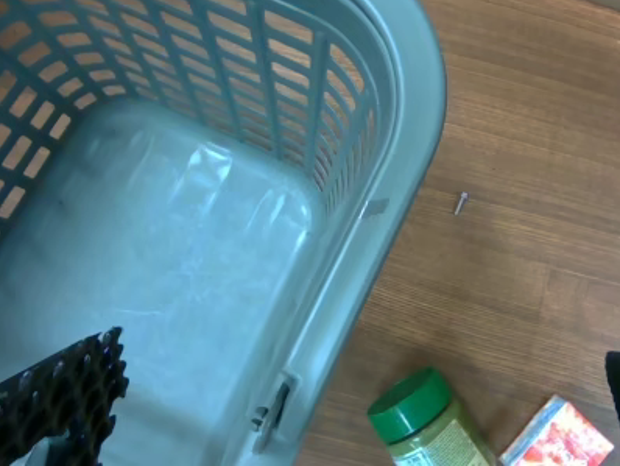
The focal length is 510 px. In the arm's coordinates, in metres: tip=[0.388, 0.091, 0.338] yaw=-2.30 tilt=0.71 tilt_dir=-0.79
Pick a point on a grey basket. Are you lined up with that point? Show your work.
Grey basket: pixel (211, 13)
Spot straight below the gripper: (350, 344)
Offset right in the picture ~ -0.075 m
Offset up in the picture ~ 0.164 m
Picture right, in the arm's axes = (cos(yaw), sin(yaw)) = (cos(-2.30), sin(-2.30)) = (-0.666, -0.746)
Picture up, in the arm's axes = (-sin(yaw), cos(yaw)) = (0.746, -0.666)
Move = offset right * picture right + offset up * picture up = -0.075 * (-0.666, -0.746) + 0.164 * (0.746, -0.666) = (0.172, -0.053) m
Goal = tip + move = (0.388, 0.091) + (0.172, -0.053) = (0.560, 0.038) m
Length of the move = sqrt(0.172**2 + (-0.053)**2) = 0.180 m
Lined up (within 0.02 m)? 0.180 >= 0.02, so no
